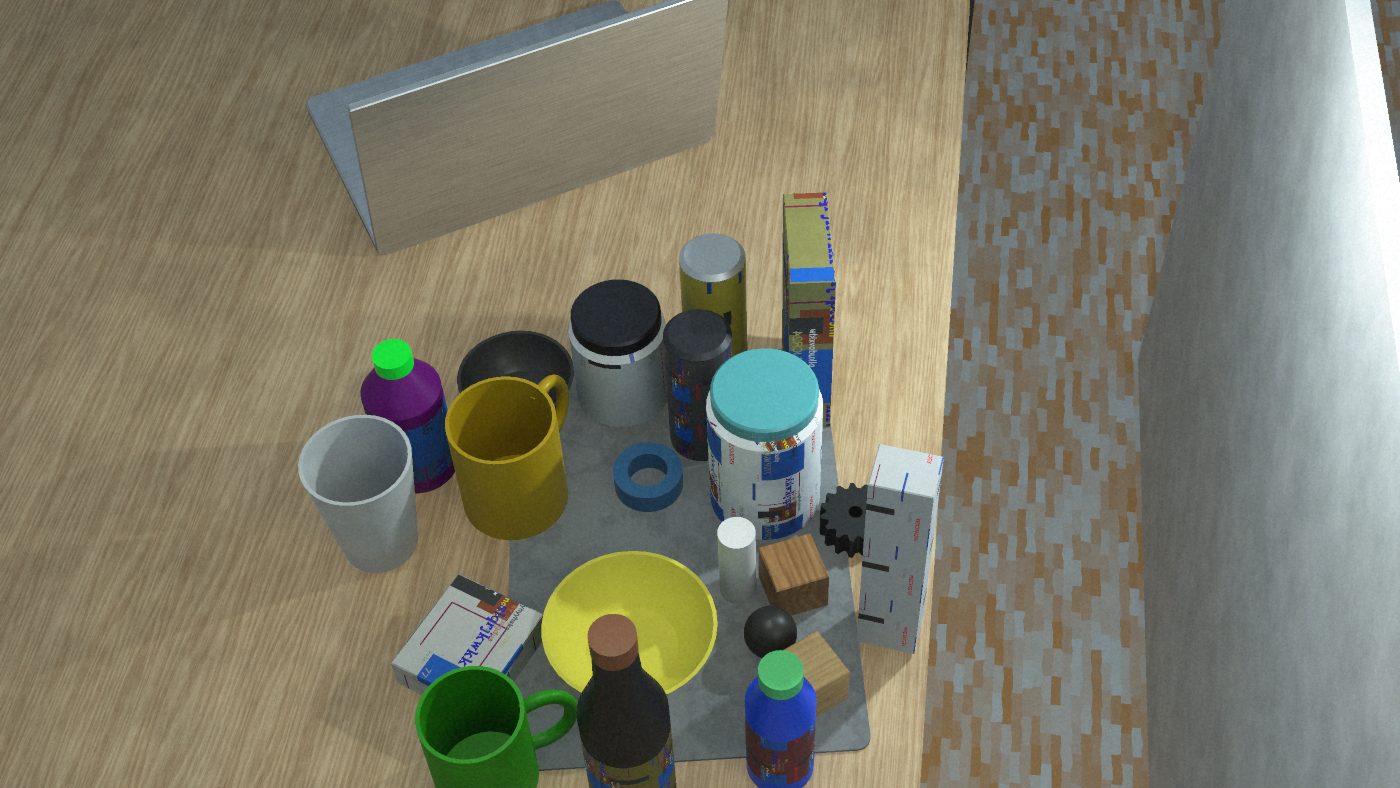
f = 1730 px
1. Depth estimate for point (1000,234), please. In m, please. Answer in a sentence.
The camera is 2.62 m from point (1000,234).
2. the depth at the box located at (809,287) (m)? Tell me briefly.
Depth: 1.29 m.
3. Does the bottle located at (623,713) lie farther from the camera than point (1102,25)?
no
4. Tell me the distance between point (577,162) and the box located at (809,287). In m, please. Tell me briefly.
About 0.37 m.
